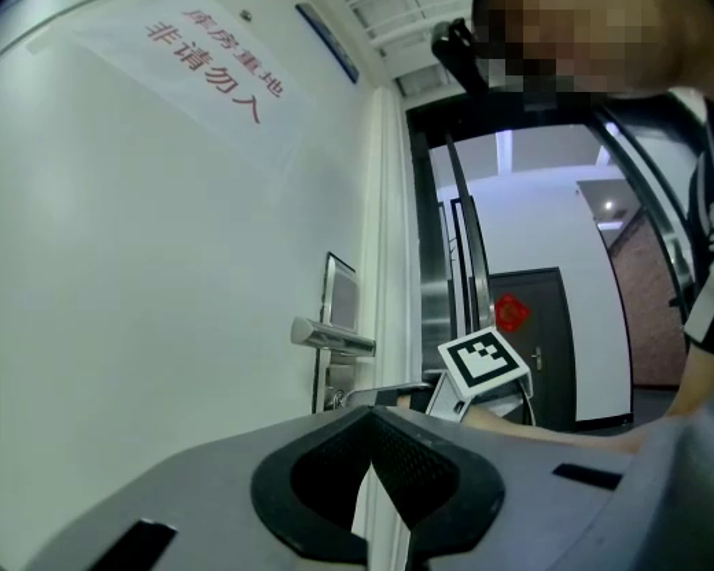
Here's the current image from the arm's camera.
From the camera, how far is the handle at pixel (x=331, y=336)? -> Looks like 167 mm.
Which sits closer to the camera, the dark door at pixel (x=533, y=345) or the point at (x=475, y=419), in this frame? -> The point at (x=475, y=419), it seems.
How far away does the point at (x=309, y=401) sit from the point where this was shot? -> Looks like 220 mm.
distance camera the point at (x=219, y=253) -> Roughly 163 mm from the viewpoint.
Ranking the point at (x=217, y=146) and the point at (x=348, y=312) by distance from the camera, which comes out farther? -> The point at (x=348, y=312).
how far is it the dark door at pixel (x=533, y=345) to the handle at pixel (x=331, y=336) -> My estimate is 4961 mm.
